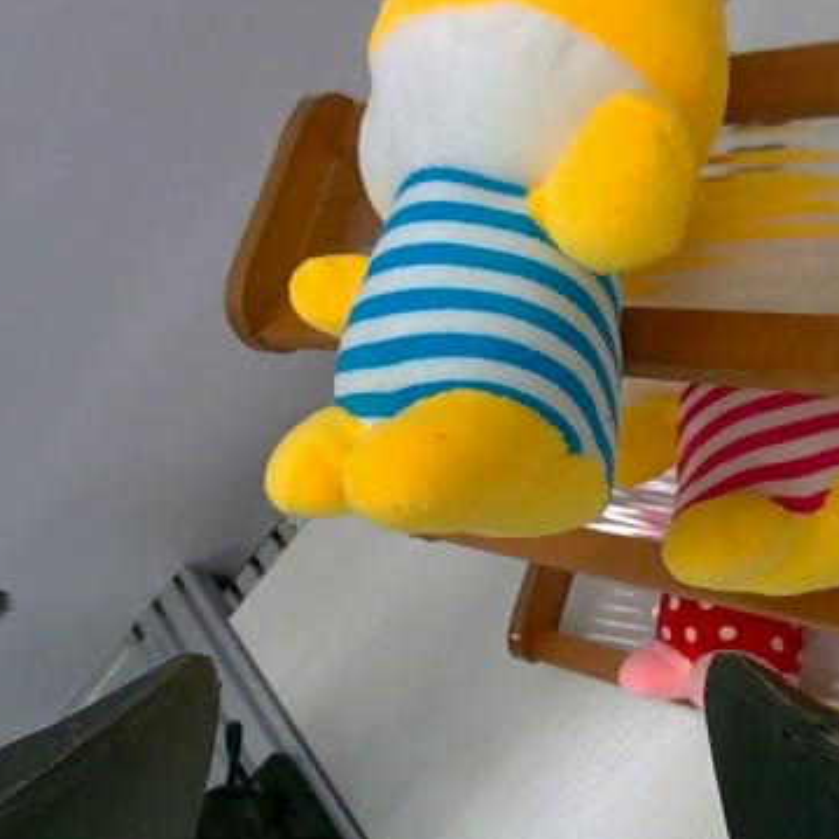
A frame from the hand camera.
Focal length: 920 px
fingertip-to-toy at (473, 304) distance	4.0 inches.
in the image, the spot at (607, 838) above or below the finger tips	Below.
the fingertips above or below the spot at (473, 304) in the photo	Below.
